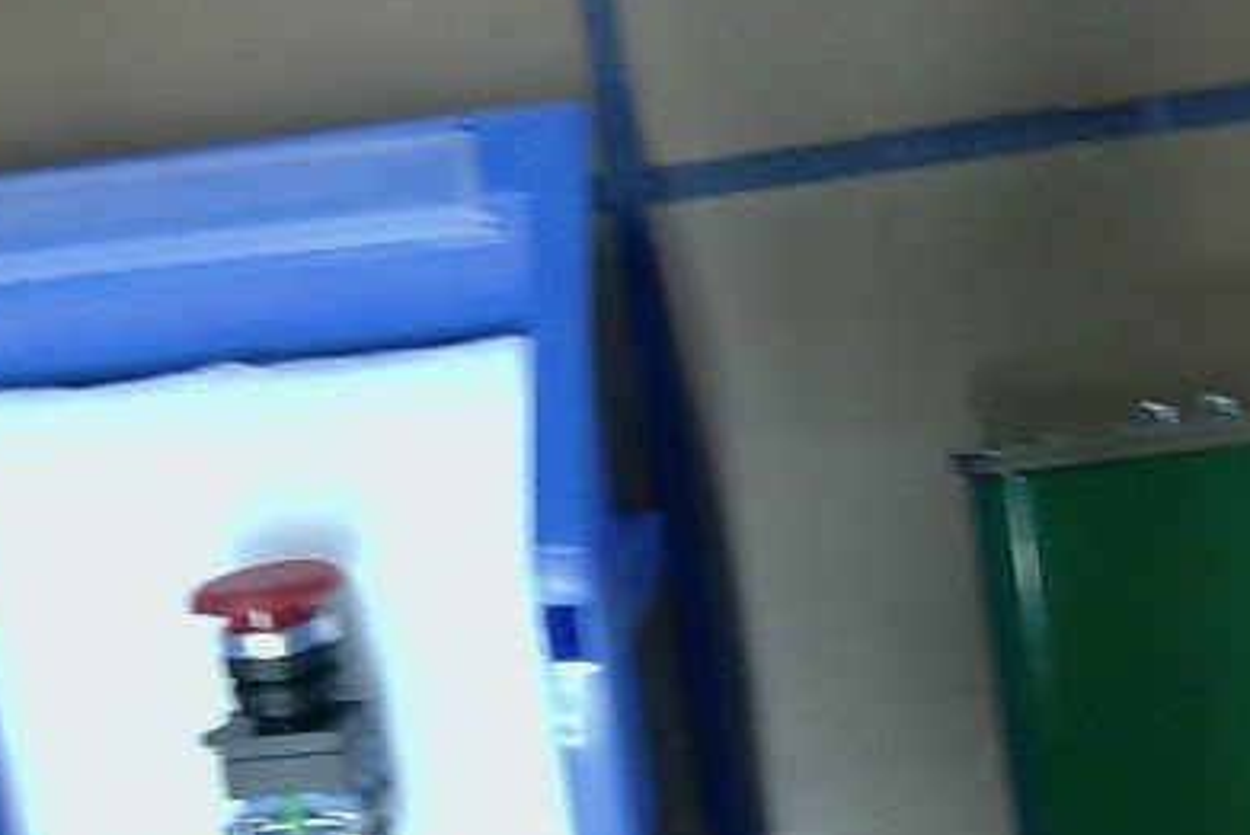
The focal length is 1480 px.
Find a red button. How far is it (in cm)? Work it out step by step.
Pixel: (276, 596)
Edges: (193, 608), (342, 587)
Size in the image = √((342 − 193)² + (608 − 587)²) = 150 px
Actual size ≈ 3.5 cm
Depth = focal length × actual size / size in the image = 1480 × 3.5 / 150 = 34.5 cm
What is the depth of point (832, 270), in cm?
40.2
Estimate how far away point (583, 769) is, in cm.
27.7
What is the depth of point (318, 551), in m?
0.389
